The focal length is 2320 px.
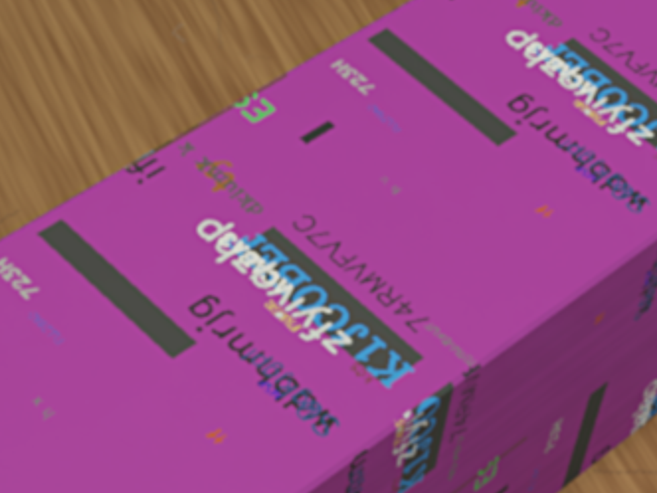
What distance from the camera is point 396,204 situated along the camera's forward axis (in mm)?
380

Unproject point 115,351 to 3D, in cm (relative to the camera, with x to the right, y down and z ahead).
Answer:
(-3.2, 1.6, 35.4)

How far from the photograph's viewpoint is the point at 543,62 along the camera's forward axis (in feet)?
1.33

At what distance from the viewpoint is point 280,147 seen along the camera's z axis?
385 mm

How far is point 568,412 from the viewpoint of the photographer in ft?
1.32

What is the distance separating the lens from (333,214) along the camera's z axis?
377 mm

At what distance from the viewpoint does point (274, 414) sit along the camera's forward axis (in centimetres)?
34.9

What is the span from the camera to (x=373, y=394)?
35.4 centimetres

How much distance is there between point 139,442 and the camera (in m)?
0.34

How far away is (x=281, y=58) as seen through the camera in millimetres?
496
